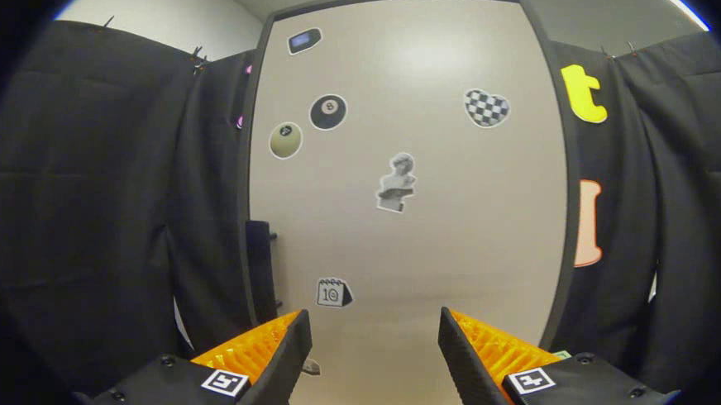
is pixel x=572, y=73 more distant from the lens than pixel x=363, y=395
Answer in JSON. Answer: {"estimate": true}
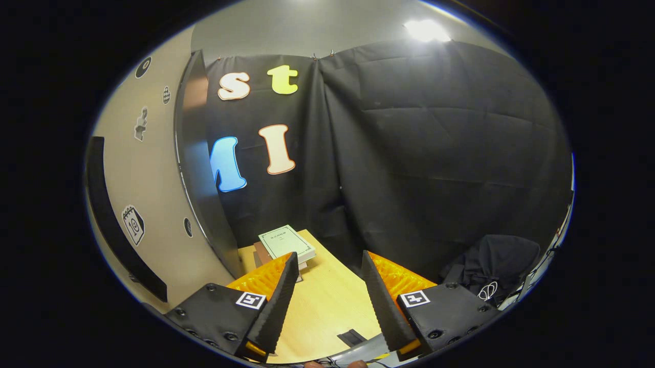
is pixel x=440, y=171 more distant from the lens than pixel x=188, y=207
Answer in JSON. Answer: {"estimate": true}
